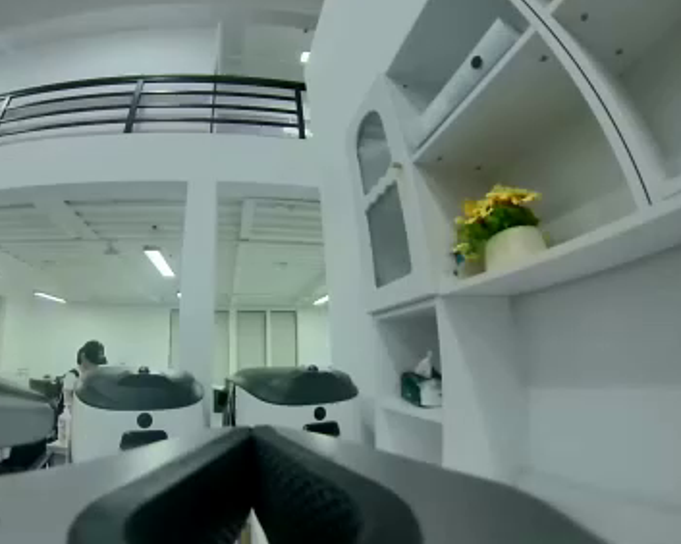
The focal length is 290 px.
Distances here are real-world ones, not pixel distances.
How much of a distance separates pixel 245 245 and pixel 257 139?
157.3 centimetres

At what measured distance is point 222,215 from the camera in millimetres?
2652

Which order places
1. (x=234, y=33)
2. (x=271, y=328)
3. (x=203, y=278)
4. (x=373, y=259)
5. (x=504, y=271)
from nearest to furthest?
(x=504, y=271) < (x=373, y=259) < (x=203, y=278) < (x=234, y=33) < (x=271, y=328)

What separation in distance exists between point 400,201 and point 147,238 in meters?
3.142

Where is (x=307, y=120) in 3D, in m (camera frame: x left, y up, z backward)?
(0.246, 1.405, -2.565)

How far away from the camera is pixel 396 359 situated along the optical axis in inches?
33.48

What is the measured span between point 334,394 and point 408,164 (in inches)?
34.17

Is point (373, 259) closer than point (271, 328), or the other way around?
point (373, 259)

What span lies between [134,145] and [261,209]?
51.55 inches

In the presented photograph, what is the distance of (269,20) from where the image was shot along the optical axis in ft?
9.170

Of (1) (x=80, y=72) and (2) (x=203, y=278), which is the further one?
(1) (x=80, y=72)

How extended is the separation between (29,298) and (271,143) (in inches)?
215.29

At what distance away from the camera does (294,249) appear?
3.703m

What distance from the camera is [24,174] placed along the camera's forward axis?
130.9 centimetres

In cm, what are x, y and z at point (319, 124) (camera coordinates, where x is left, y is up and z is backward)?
(11.9, 113.2, -214.5)

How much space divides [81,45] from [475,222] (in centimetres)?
424.9

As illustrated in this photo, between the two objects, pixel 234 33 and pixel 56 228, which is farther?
pixel 234 33

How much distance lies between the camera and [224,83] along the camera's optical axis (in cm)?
235.9

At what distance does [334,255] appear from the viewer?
186.0 centimetres

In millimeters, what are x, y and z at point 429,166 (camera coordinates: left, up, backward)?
(-221, 251, -714)

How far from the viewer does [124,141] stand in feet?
5.505

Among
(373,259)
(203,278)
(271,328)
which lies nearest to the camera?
(373,259)

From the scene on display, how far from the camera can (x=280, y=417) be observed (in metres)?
0.992
